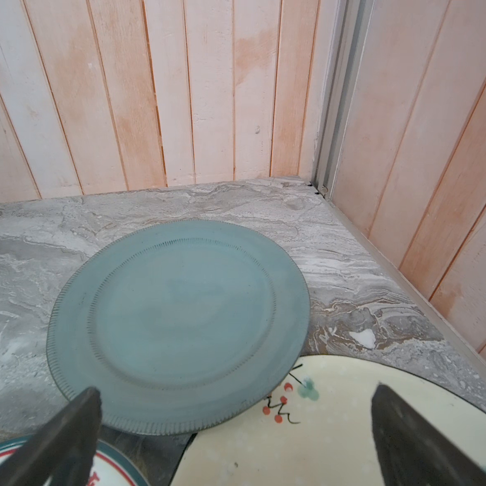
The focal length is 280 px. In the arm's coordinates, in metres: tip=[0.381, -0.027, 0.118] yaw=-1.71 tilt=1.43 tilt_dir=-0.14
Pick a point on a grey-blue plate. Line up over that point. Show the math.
Grey-blue plate: at (178, 326)
Going straight down, the gripper lands: below the image
Offset right in the image ≈ -0.049 m
Offset up in the image ≈ 0.111 m
Image right, in the arm's axes = (cos(yaw), sin(yaw)) = (cos(-1.71), sin(-1.71)) = (-0.139, -0.990)
Image up, in the arm's axes = (-sin(yaw), cos(yaw)) = (0.990, -0.139)
Move = offset right · image right + offset up · image up = -0.049 · (-0.139, -0.990) + 0.111 · (0.990, -0.139) = (0.117, 0.033) m
Goal = tip + move = (0.381, -0.027) + (0.117, 0.033) = (0.498, 0.006) m
Distance to move = √(0.117² + 0.033²) = 0.122 m
Lined up before the move (within 0.02 m)? 0.122 ≥ 0.02, so no
